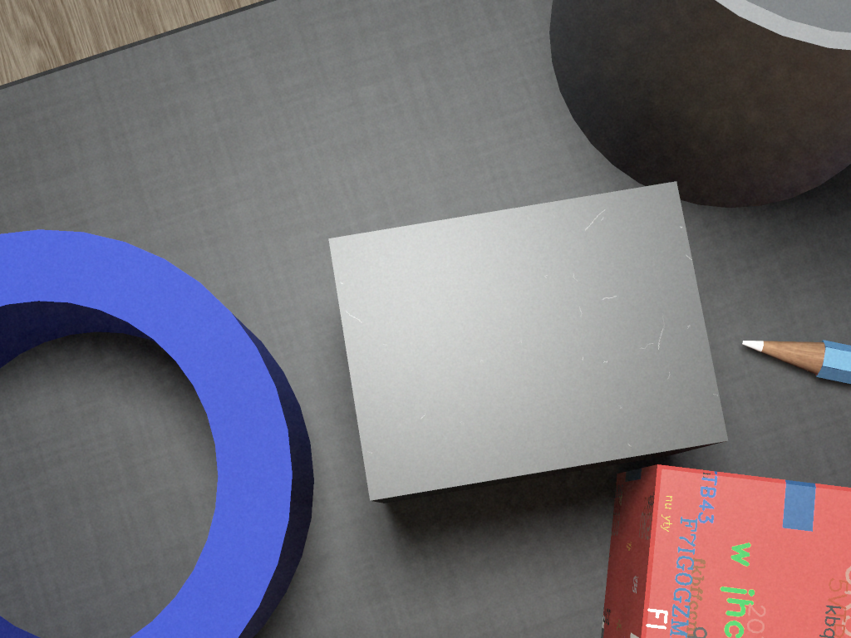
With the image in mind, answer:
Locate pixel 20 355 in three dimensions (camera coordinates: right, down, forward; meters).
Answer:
(-0.100, 0.009, 0.327)

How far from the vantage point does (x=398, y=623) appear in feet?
1.040

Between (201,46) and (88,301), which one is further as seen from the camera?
(201,46)

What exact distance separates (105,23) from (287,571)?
3.483ft

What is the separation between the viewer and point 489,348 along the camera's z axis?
26.1 centimetres

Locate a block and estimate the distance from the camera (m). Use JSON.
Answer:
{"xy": [526, 343], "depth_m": 0.261}

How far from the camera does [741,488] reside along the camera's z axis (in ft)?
0.851

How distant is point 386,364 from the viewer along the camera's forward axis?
0.261m

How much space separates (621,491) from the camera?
1.016 ft

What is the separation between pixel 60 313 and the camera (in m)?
0.298

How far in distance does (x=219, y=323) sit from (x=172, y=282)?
0.013 metres

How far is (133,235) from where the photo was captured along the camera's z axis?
33.2 cm

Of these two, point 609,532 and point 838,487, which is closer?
point 838,487

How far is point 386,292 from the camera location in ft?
0.863

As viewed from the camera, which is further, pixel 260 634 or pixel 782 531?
pixel 260 634

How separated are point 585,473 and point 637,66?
0.339 ft

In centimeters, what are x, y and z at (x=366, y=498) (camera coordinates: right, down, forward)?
(-1.4, 4.4, 32.1)

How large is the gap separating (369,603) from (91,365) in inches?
3.53
